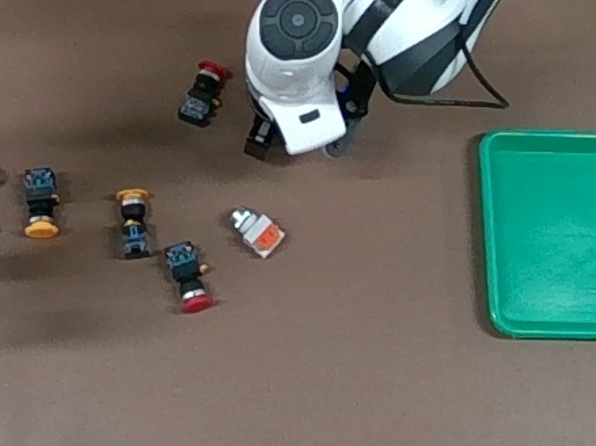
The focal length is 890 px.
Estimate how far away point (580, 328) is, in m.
1.022
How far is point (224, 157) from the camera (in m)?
1.120
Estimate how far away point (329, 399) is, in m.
1.014
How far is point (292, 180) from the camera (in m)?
1.103
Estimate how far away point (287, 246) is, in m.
1.073
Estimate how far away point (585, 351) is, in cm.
102.9
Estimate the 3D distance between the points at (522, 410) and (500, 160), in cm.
29.7
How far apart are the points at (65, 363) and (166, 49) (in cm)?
42.3
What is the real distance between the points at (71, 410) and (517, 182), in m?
0.607
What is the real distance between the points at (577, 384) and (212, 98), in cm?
54.5
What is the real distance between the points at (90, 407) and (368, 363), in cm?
32.6
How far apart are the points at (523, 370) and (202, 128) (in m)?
0.478
